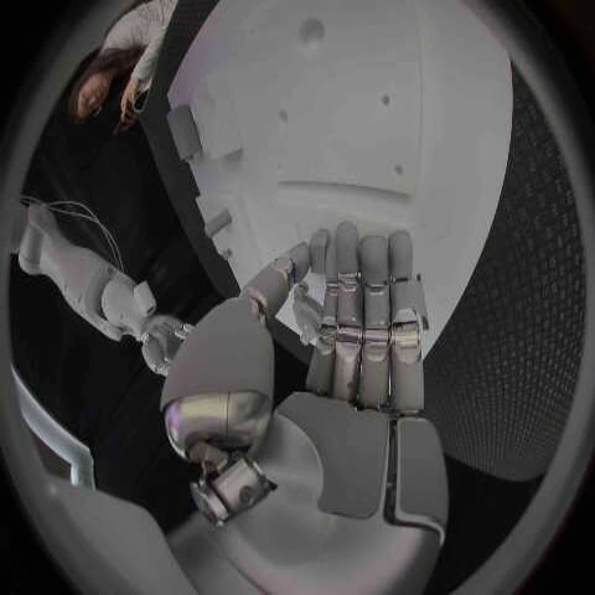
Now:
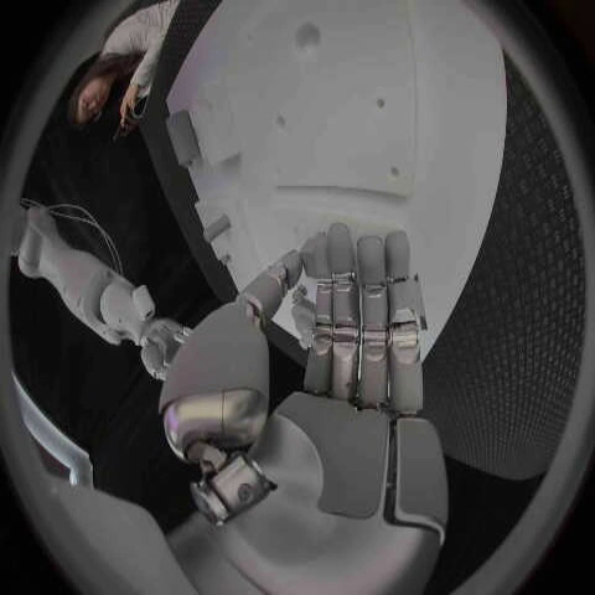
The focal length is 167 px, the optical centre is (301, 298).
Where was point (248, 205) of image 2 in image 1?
[250, 200]
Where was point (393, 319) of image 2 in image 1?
[395, 318]
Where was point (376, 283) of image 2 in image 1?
[378, 281]
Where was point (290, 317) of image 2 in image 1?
[291, 313]
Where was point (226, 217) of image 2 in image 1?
[227, 212]
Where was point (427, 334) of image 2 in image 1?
[427, 334]
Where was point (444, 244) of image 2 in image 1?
[447, 244]
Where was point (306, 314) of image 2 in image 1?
[307, 310]
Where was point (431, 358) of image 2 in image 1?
[432, 358]
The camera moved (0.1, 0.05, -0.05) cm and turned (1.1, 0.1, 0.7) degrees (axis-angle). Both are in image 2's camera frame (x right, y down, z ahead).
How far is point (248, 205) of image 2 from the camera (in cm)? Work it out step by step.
Match in image 1: (250, 200)
Lens distortion: too large to triangulate
Estimated depth ≈ 17.8 cm
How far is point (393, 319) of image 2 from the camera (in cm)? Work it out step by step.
Match in image 1: (395, 318)
Lens distortion: too large to triangulate
Estimated depth ≈ 8.3 cm
